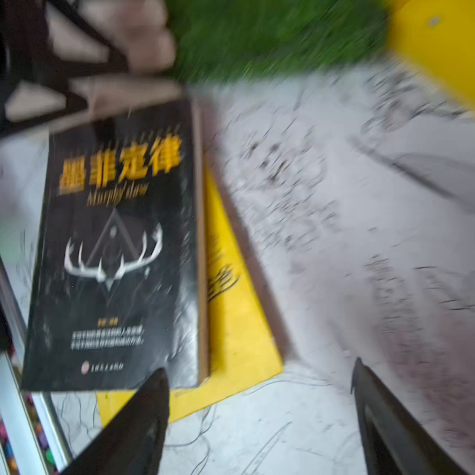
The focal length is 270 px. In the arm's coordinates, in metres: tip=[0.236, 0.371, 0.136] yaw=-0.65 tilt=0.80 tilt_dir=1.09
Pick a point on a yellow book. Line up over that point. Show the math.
Yellow book: at (245, 358)
Going straight down, the gripper lands at: (284, 352)
Gap right in the picture ~ -0.027 m
Gap up in the picture ~ -0.003 m
Picture right, in the arm's axes = (cos(yaw), sin(yaw)) = (cos(-0.65), sin(-0.65)) = (0.796, -0.605)
Picture up, in the arm's axes = (-sin(yaw), cos(yaw)) = (0.605, 0.796)
Move = gap right * picture right + gap up * picture up = -0.027 * (0.796, -0.605) + (-0.003) * (0.605, 0.796) = (-0.023, 0.014) m
New position = tip + move = (0.236, 0.371) + (-0.023, 0.014) = (0.213, 0.385) m
Distance to move = sqrt((-0.023)**2 + 0.014**2) = 0.027 m
Lined up to begin with (within 0.02 m)? 0.027 >= 0.02, so no
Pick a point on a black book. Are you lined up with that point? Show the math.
Black book: at (118, 305)
Going straight down, the gripper lands at: (284, 352)
Gap right in the picture ~ -0.118 m
Gap up in the picture ~ 0.032 m
Picture right, in the arm's axes = (cos(yaw), sin(yaw)) = (cos(-0.65), sin(-0.65)) = (0.796, -0.605)
Picture up, in the arm's axes = (-sin(yaw), cos(yaw)) = (0.605, 0.796)
Move = gap right * picture right + gap up * picture up = -0.118 * (0.796, -0.605) + 0.032 * (0.605, 0.796) = (-0.075, 0.097) m
New position = tip + move = (0.236, 0.371) + (-0.075, 0.097) = (0.161, 0.468) m
Distance to move = sqrt((-0.075)**2 + 0.097**2) = 0.123 m
Lined up (within 0.02 m)? 0.123 >= 0.02, so no
